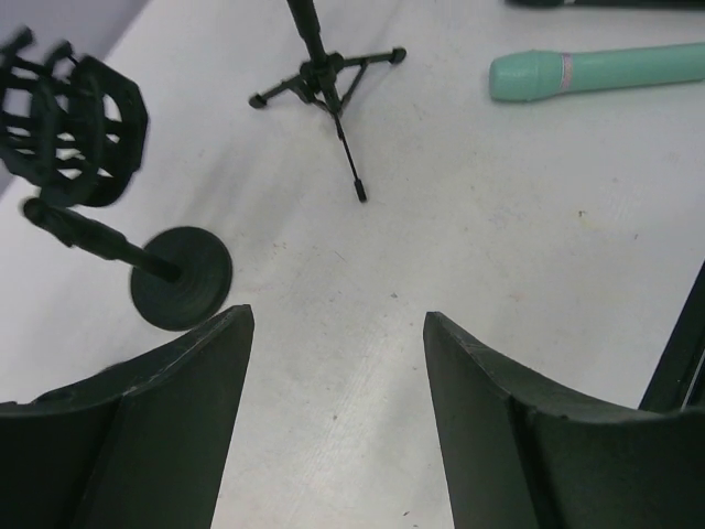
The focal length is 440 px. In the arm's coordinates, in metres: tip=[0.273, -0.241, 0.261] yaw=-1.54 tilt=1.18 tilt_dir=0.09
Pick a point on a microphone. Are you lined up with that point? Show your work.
Microphone: pixel (530, 76)
Where the gripper would land, going straight down: (390, 369)
Error right in the picture ≈ 0.139 m
Error up in the picture ≈ 0.268 m
Picture right, in the arm's axes = (cos(yaw), sin(yaw)) = (cos(-1.54), sin(-1.54)) = (0.031, -1.000)
Picture up, in the arm's axes = (-sin(yaw), cos(yaw)) = (1.000, 0.031)
Move = error right * picture right + error up * picture up = 0.139 * (0.031, -1.000) + 0.268 * (1.000, 0.031) = (0.272, -0.131) m
Goal = tip + move = (0.273, -0.241) + (0.272, -0.131) = (0.545, -0.372) m
Distance to move = sqrt(0.272^2 + (-0.131)^2) = 0.302 m
Lined up (within 0.02 m)? 0.302 >= 0.02, so no
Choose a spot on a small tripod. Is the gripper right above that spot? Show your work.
Small tripod: pixel (316, 77)
Where the gripper would land, going straight down: (390, 369)
Error right in the picture ≈ -0.057 m
Error up in the picture ≈ 0.252 m
Picture right, in the arm's axes = (cos(yaw), sin(yaw)) = (cos(-1.54), sin(-1.54)) = (0.031, -1.000)
Picture up, in the arm's axes = (-sin(yaw), cos(yaw)) = (1.000, 0.031)
Move = error right * picture right + error up * picture up = -0.057 * (0.031, -1.000) + 0.252 * (1.000, 0.031) = (0.250, 0.065) m
Goal = tip + move = (0.273, -0.241) + (0.250, 0.065) = (0.523, -0.176) m
Distance to move = sqrt(0.250^2 + 0.065^2) = 0.258 m
Lined up (within 0.02 m)? 0.258 >= 0.02, so no
